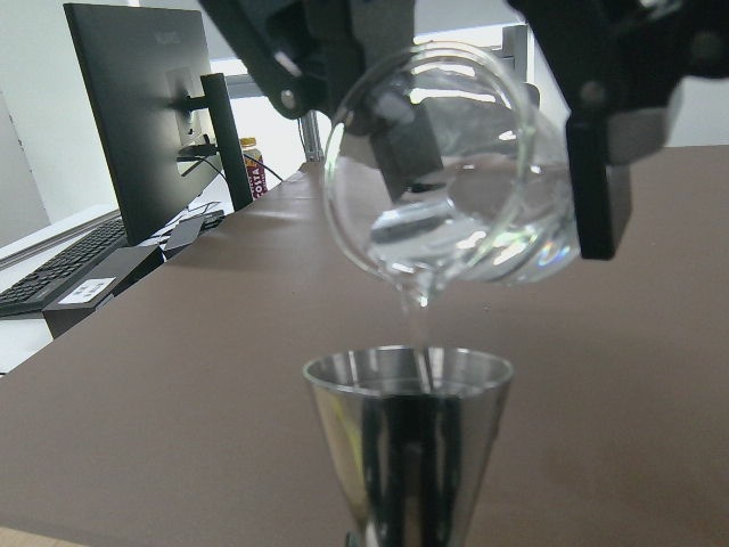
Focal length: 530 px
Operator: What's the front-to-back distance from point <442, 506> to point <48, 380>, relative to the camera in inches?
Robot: 15.0 inches
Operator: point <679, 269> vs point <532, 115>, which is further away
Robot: Point <679, 269>
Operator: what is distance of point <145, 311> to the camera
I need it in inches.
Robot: 25.2 inches
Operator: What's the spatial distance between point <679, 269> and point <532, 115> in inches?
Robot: 22.2 inches
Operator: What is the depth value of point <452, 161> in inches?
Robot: 4.8 inches
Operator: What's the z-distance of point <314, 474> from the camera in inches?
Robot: 14.8 inches
